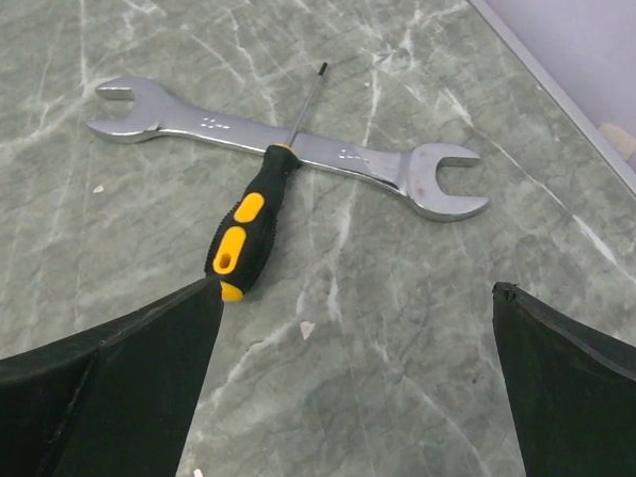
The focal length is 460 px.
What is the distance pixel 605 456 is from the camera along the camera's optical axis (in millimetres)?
72

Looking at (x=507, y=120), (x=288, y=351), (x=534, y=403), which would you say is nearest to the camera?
(x=534, y=403)

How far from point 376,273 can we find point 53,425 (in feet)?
0.550

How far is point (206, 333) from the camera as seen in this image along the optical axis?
14.2 centimetres

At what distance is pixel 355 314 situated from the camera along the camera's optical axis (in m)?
0.221

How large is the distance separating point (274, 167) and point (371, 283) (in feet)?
0.253

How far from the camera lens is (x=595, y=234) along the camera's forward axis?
0.234 metres

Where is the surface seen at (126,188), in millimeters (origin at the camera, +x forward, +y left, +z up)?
(257, 100, 27)

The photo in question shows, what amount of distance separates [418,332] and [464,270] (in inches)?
1.61

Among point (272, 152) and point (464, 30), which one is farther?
point (464, 30)

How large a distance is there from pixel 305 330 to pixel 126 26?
0.771 feet

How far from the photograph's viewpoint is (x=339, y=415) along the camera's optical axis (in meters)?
0.201

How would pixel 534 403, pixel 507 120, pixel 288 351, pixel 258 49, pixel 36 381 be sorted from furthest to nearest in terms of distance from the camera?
pixel 258 49 → pixel 507 120 → pixel 288 351 → pixel 534 403 → pixel 36 381

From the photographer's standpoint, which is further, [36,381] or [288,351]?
[288,351]

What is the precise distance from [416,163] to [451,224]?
0.039 meters

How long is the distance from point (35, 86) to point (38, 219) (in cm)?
9.3

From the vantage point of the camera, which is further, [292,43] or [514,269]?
[292,43]

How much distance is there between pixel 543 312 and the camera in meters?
0.108

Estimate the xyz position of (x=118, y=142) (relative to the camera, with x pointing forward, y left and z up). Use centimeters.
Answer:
(26.9, 10.9, 5.3)

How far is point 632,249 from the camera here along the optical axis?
230 millimetres

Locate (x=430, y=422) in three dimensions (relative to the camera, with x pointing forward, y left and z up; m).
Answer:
(0.198, -0.049, -0.080)

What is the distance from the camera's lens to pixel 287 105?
11.02 inches

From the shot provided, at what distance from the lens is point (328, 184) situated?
0.254 meters
